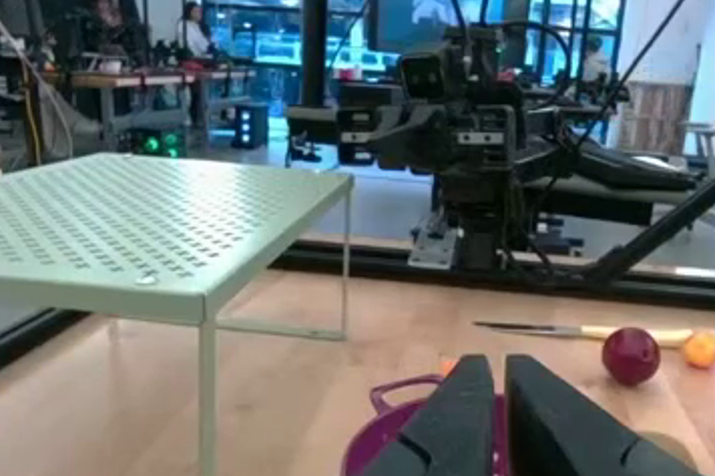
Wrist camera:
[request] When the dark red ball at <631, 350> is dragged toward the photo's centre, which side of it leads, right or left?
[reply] left
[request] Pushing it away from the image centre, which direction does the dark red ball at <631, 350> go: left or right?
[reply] right
